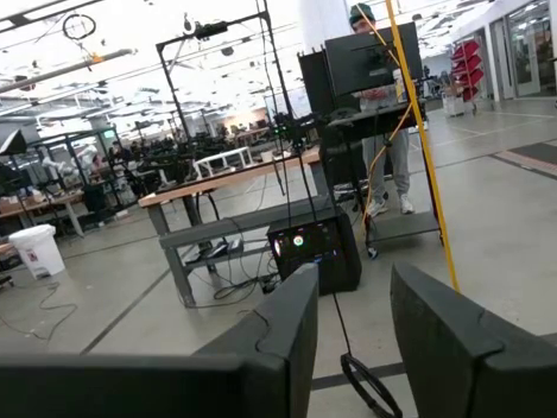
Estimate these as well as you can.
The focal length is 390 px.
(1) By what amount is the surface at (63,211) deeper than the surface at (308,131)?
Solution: 3.73 m.
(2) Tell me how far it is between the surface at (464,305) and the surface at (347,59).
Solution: 2.51 m.
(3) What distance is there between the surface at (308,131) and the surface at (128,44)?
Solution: 4.00 m.
